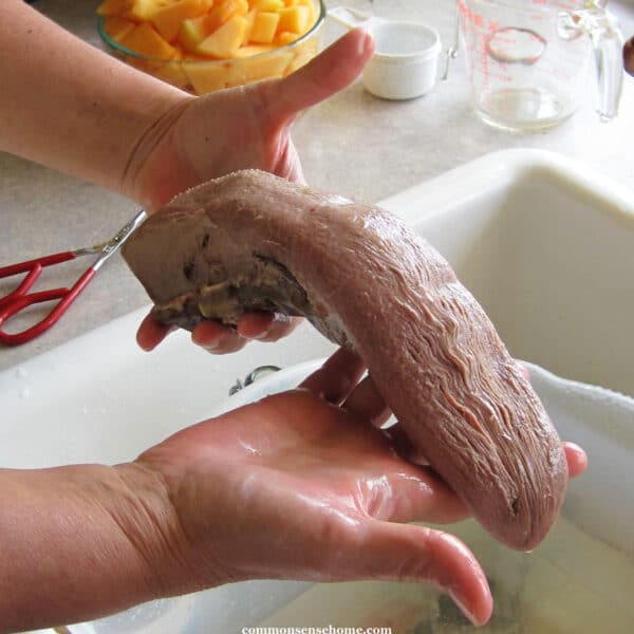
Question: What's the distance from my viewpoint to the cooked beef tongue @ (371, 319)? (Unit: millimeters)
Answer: 554mm

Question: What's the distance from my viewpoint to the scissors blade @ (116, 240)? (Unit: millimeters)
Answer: 783mm

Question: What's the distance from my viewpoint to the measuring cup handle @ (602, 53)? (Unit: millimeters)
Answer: 782mm

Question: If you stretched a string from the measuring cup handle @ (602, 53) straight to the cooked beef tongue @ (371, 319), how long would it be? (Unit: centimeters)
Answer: 32.1cm

